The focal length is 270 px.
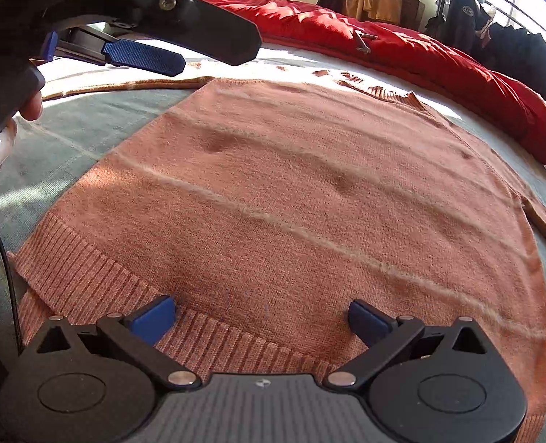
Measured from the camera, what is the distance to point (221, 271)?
15.6 cm

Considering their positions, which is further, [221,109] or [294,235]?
[221,109]

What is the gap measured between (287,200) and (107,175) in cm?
15.2

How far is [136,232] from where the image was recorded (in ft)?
0.54

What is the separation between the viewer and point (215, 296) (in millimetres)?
144

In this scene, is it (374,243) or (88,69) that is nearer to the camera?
(374,243)

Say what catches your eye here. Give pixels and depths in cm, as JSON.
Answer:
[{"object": "sweater", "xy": [290, 191], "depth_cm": 21.0}]

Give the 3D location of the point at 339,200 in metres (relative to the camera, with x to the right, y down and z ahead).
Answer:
(0.054, -0.017, 0.212)

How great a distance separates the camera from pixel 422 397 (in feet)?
0.14

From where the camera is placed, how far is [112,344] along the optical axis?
66 mm

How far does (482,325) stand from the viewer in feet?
0.47

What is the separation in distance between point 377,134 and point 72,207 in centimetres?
31.8

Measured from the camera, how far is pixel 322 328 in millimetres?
140

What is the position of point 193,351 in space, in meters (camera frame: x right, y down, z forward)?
(-0.041, 0.067, 0.124)

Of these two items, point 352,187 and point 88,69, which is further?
point 88,69

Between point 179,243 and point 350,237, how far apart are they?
0.12m

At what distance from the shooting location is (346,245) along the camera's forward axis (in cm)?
18.1

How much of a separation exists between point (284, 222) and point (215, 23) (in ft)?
0.45
